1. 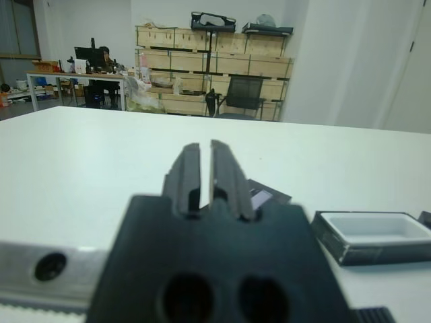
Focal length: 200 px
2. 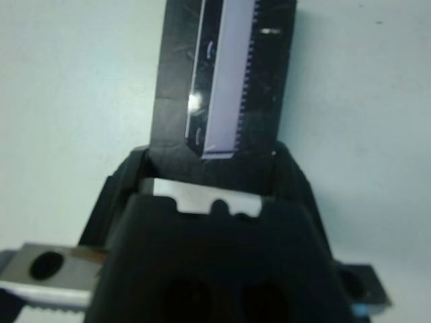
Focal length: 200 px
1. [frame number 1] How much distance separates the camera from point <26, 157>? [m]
Close to 0.34 metres.
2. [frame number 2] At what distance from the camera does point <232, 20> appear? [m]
About 0.09 metres from the camera.
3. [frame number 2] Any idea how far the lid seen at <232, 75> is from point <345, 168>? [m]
About 0.09 metres, straight-line.
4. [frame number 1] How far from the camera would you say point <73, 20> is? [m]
About 3.46 metres from the camera.
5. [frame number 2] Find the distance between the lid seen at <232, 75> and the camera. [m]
Depth: 0.09 metres.
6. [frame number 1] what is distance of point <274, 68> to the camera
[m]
I'd estimate 3.10 metres.
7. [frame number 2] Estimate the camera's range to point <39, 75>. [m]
It's 0.13 metres away.
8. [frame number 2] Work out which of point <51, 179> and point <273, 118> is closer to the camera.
Point <273, 118>, it seems.
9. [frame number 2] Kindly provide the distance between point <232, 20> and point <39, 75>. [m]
About 0.13 metres, straight-line.
